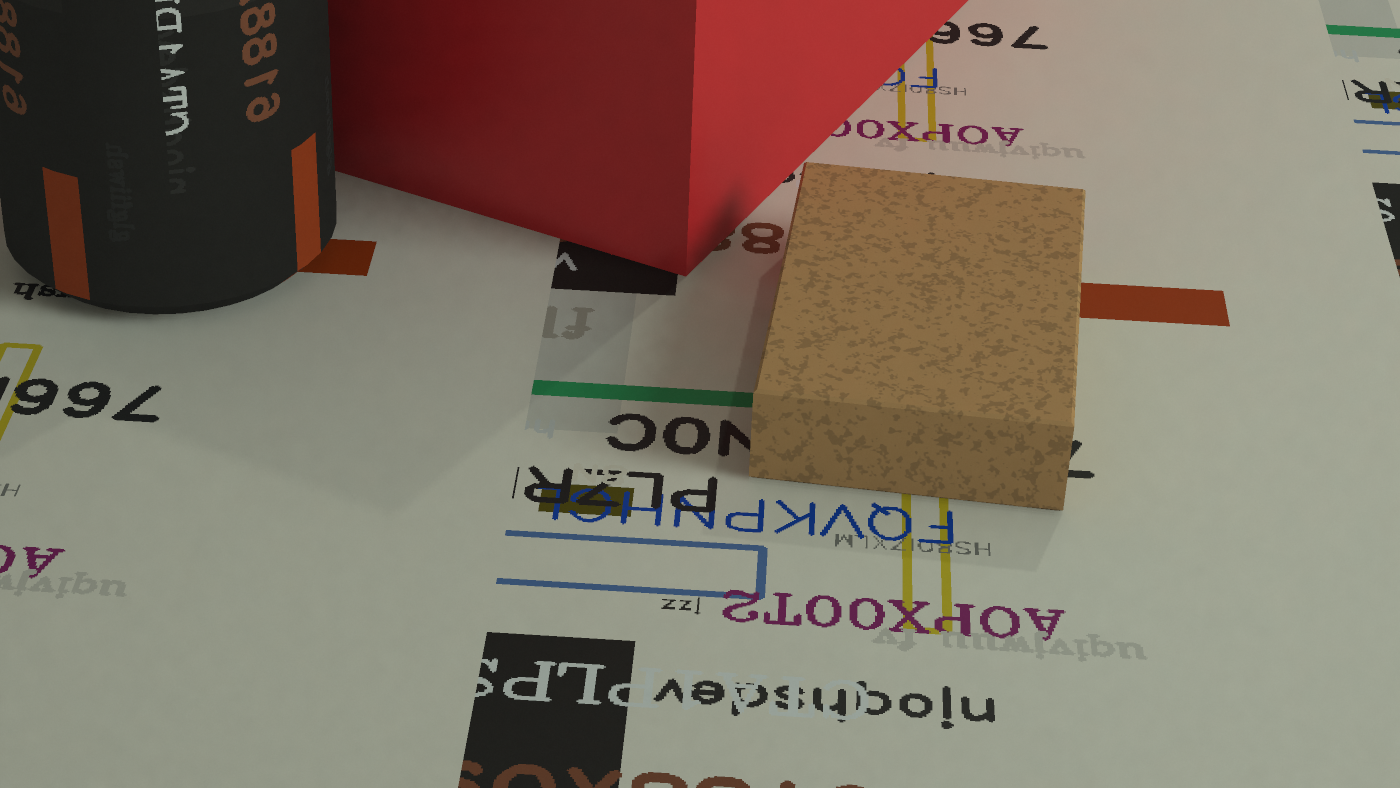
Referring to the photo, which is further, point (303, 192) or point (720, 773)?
point (303, 192)

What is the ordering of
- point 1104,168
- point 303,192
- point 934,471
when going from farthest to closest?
point 1104,168 > point 303,192 > point 934,471

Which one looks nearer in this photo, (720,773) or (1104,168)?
(720,773)

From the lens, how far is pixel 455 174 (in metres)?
0.767

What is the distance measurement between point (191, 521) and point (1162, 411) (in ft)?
0.788

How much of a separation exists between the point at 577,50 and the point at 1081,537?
186 millimetres

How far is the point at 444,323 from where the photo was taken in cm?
72.4

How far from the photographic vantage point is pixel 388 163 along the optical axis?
776mm

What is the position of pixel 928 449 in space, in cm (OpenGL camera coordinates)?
(5.4, -1.3, -66.0)

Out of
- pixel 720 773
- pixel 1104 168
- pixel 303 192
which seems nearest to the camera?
pixel 720 773

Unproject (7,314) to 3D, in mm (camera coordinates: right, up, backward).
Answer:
(-178, 20, -720)

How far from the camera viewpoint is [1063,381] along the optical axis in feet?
2.181

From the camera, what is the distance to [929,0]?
0.858 meters

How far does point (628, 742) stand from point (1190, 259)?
0.253 m

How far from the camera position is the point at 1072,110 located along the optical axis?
0.833 meters

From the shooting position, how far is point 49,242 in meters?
0.712

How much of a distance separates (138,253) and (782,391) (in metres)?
0.171

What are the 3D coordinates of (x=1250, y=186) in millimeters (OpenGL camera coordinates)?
(157, 59, -798)

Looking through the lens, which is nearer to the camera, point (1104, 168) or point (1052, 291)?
point (1052, 291)

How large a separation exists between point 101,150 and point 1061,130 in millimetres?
286

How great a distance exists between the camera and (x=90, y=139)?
0.688 meters

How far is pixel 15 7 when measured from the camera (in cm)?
67.7

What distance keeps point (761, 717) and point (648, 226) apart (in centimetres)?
18.6
